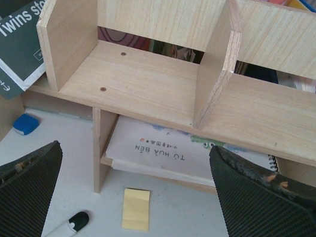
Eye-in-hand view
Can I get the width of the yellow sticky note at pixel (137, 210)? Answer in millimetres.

52 millimetres.

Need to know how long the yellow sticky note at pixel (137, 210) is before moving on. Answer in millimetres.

76 millimetres.

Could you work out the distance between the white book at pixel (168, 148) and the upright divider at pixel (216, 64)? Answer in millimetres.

187 millimetres.

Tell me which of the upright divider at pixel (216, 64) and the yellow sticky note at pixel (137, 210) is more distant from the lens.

The yellow sticky note.

